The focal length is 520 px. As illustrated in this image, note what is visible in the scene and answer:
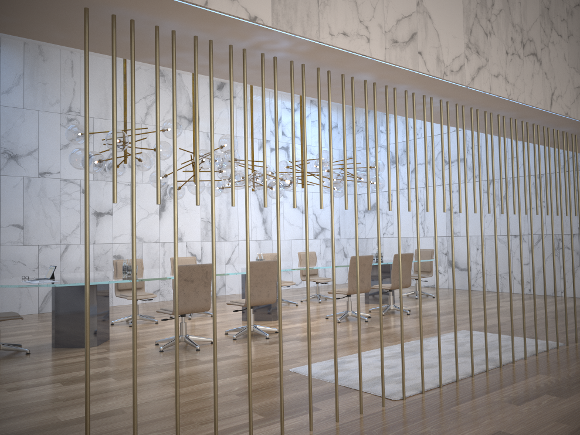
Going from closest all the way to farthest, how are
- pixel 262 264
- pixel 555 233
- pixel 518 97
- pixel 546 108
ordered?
pixel 518 97
pixel 546 108
pixel 262 264
pixel 555 233

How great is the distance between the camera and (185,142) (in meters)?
11.6

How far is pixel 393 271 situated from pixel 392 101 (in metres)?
4.20

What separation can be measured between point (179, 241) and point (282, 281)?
2793mm

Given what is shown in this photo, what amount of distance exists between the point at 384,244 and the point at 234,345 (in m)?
8.44

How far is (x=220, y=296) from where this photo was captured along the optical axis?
11.7 meters

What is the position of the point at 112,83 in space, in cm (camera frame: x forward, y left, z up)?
(269, 92, 69)

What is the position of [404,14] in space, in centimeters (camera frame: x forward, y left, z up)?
(381, -84, 149)

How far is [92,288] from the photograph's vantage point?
21.0 feet

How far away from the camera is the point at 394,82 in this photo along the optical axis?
4171 millimetres

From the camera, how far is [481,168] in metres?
11.8

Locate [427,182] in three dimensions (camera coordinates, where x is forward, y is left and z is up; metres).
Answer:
(4.34, -1.15, 0.30)

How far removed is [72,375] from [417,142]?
1037 cm

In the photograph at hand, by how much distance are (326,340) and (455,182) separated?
23.8ft

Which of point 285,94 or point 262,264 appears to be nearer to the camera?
point 262,264

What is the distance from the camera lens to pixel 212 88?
3.06 meters

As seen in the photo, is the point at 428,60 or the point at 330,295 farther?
the point at 330,295

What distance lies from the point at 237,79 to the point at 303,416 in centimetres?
255

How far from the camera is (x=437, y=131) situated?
12.8 metres

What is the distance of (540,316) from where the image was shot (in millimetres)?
7990

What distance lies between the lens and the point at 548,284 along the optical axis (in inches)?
419

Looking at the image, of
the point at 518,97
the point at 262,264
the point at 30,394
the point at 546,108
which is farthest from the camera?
the point at 262,264

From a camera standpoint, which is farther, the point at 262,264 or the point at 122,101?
the point at 122,101
